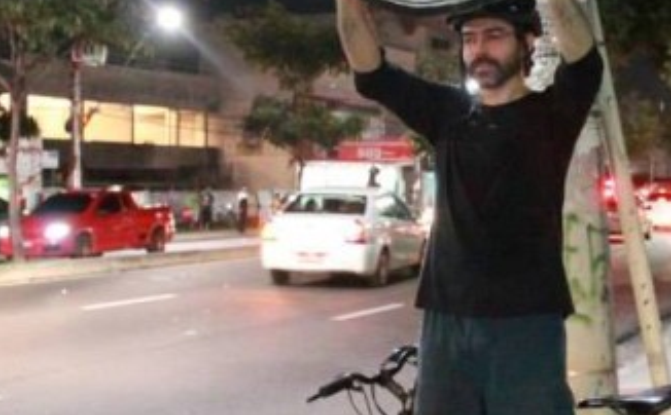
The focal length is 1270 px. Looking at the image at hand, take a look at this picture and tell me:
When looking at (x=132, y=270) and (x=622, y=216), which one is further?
(x=132, y=270)

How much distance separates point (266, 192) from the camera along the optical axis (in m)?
52.9

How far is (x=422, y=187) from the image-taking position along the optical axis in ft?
125

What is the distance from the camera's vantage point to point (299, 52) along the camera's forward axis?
4930cm

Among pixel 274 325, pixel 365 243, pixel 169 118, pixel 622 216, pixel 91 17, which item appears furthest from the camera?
pixel 169 118

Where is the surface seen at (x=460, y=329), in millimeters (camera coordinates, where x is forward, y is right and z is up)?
(3390, 334, -329)

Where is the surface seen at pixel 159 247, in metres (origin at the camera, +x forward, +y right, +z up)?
(31.55, -4.26, -0.98)

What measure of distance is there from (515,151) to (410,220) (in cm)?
1948

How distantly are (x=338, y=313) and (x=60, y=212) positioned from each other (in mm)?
13056

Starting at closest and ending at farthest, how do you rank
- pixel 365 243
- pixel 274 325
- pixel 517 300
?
pixel 517 300
pixel 274 325
pixel 365 243

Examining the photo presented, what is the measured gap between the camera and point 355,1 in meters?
3.70

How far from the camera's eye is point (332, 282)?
21.6m

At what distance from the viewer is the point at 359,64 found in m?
3.63

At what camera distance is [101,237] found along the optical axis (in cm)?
2903

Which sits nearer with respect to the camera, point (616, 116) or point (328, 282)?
point (616, 116)

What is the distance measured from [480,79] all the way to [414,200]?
32.0m

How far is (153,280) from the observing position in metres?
22.3

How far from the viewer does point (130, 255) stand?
28.7m

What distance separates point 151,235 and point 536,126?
28074mm

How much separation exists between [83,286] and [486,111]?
1834 cm

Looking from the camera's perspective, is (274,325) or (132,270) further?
(132,270)

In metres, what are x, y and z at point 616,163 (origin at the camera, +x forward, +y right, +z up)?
(6.25, 1.40, 0.22)

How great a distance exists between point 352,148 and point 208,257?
8021 mm
